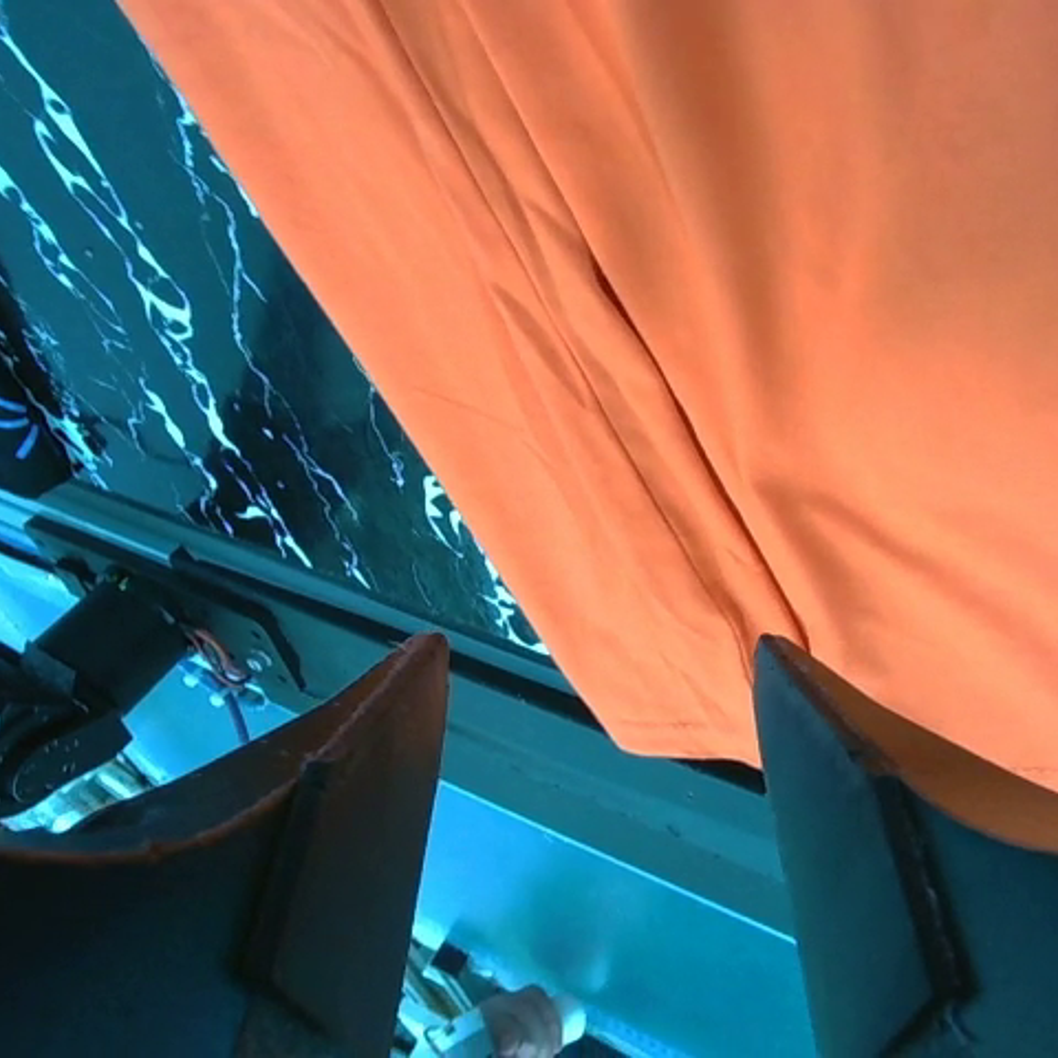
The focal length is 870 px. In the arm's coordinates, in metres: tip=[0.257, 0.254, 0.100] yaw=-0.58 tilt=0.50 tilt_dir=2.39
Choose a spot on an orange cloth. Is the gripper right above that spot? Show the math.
Orange cloth: pixel (763, 314)
Going straight down, the gripper lands at: (765, 403)
Gap right in the image ≈ -0.003 m
Gap up in the image ≈ 0.022 m
Image right, in the arm's axes = (cos(yaw), sin(yaw)) = (cos(-0.58), sin(-0.58)) = (0.836, -0.548)
Image up, in the arm's axes = (-sin(yaw), cos(yaw)) = (0.548, 0.836)
Move = gap right × image right + gap up × image up = -0.003 × (0.836, -0.548) + 0.022 × (0.548, 0.836) = (0.010, 0.020) m
Goal = tip + move = (0.257, 0.254) + (0.010, 0.020) = (0.267, 0.274) m
Length of the move = √(0.010² + 0.020²) = 0.022 m
Lined up (within 0.02 m)? 0.022 ≥ 0.02, so no
